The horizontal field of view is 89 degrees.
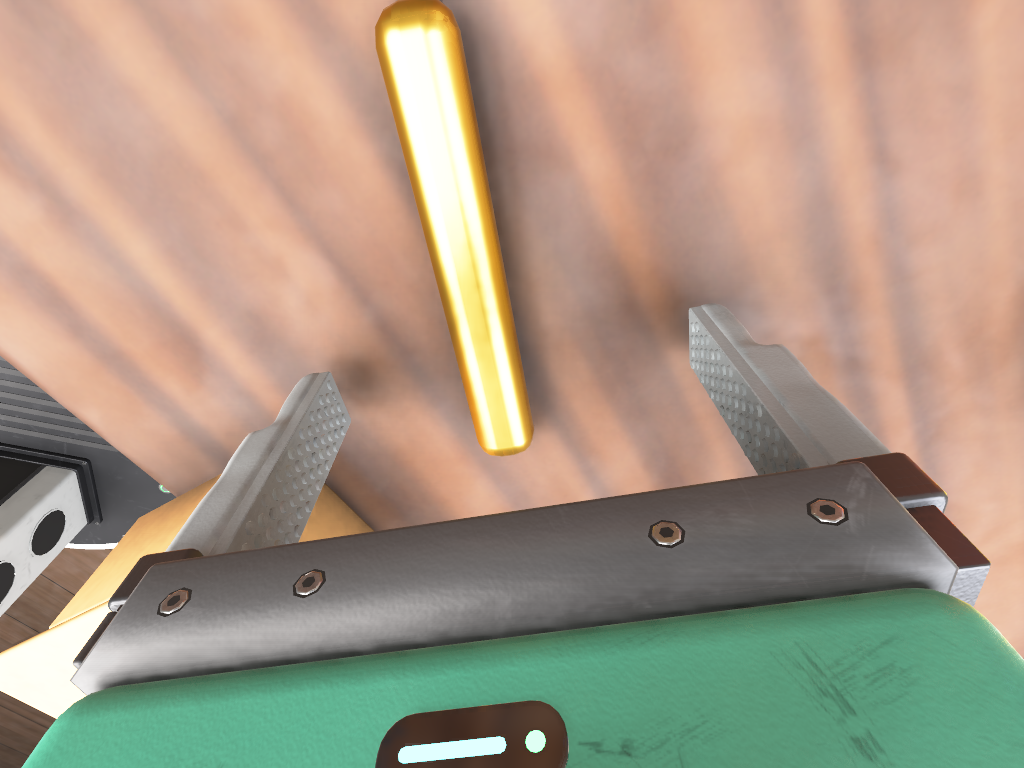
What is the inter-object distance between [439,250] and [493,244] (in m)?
0.01

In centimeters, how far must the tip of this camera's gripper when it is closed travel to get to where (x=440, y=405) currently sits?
3.3

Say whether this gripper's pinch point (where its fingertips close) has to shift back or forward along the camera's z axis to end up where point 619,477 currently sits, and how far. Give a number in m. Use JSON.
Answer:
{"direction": "forward", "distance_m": 0.035}

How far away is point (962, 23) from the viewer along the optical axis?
125mm

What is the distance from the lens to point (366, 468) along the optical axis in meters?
0.20

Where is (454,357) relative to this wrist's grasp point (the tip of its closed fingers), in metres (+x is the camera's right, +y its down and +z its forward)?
(-0.018, -0.003, 0.008)

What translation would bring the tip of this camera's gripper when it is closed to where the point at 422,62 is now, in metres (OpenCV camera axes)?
(-0.019, -0.066, -0.049)

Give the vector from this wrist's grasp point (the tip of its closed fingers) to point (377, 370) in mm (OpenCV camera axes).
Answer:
(-45, 1, 11)

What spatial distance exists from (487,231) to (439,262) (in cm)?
1.5

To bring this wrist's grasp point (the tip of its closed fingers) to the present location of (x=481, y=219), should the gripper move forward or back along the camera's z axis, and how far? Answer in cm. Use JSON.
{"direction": "back", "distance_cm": 2.9}

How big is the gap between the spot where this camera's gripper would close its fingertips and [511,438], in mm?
24

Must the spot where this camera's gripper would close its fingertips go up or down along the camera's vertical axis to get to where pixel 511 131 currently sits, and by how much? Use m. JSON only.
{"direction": "up", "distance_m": 0.061}

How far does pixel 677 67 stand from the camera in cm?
12.9

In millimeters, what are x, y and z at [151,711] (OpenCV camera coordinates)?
(-42, 38, 61)

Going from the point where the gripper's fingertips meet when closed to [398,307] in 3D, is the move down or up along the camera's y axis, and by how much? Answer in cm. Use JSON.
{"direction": "up", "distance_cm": 1.9}

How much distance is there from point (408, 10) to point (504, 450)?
121 millimetres

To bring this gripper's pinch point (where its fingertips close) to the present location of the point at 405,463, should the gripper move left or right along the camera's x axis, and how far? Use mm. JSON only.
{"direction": "left", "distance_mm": 39}

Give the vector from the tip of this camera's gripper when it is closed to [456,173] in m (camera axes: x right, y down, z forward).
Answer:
(-0.013, -0.046, -0.037)

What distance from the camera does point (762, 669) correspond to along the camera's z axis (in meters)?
0.05

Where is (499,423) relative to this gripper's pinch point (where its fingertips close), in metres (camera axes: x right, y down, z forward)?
(-0.003, 0.018, 0.002)
